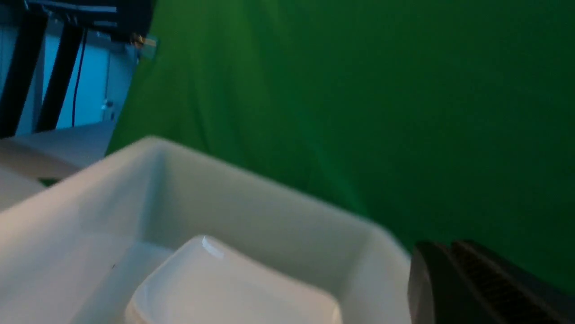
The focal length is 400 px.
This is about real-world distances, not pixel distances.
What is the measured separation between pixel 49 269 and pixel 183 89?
38.7cm

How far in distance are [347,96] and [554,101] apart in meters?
0.313

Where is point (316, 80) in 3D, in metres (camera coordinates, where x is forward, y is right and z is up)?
(0.635, 0.043, 0.136)

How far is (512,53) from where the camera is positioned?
0.608 metres

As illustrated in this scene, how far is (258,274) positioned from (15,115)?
2.440ft

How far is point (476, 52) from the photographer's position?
2.006 feet

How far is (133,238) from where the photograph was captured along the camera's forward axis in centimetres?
56.2

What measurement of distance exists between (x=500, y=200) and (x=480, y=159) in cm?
7.6

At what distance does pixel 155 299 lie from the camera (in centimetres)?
40.8

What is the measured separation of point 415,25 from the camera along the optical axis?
61.0 cm

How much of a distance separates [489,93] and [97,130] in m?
0.895

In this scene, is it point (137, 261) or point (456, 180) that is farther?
point (456, 180)

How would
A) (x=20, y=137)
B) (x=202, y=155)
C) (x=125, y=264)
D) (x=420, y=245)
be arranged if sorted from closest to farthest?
(x=420, y=245) → (x=125, y=264) → (x=202, y=155) → (x=20, y=137)

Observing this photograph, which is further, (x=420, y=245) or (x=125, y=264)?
(x=125, y=264)

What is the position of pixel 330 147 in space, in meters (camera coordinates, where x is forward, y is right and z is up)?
(0.657, 0.067, 0.032)

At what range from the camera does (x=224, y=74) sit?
641 millimetres

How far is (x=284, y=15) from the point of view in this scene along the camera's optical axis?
2.025 feet

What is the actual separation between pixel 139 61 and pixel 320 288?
45.6cm

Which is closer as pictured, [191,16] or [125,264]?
[125,264]

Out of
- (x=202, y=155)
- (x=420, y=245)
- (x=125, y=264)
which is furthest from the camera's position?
(x=202, y=155)

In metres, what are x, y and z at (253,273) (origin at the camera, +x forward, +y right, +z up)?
(0.537, -0.048, -0.141)

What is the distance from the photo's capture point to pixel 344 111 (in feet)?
2.113

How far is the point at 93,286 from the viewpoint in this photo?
0.439 m
